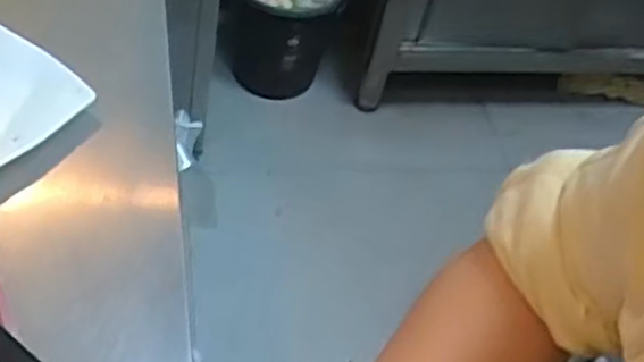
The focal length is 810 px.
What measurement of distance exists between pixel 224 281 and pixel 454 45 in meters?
0.86

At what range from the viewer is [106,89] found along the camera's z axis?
1.28m

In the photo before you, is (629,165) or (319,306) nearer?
(629,165)

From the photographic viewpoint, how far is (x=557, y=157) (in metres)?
0.42

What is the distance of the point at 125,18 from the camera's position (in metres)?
1.17

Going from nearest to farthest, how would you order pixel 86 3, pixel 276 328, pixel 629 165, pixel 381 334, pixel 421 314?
pixel 629 165 < pixel 421 314 < pixel 86 3 < pixel 276 328 < pixel 381 334

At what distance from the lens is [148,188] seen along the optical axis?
2010 millimetres

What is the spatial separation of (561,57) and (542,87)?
0.12 meters

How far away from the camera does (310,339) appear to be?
177.1 cm

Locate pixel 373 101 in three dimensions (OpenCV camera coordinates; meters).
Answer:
(0.127, -0.207, 2.105)

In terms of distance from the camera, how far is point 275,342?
5.640 feet

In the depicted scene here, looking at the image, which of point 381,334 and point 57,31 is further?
point 381,334

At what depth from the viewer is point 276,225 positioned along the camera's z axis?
6.278ft

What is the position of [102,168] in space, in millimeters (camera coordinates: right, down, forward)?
(-537, -29, 1927)

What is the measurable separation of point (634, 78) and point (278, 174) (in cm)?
105.0

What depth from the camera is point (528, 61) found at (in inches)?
86.43

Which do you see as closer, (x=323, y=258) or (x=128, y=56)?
(x=128, y=56)

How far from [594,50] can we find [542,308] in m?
1.97

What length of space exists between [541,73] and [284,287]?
3.091 ft

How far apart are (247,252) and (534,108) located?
0.96 meters

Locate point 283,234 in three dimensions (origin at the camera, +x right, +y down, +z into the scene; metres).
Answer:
(-0.094, 0.122, 1.905)

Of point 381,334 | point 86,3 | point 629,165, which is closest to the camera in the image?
point 629,165

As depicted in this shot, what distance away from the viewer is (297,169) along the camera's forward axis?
198.3 cm
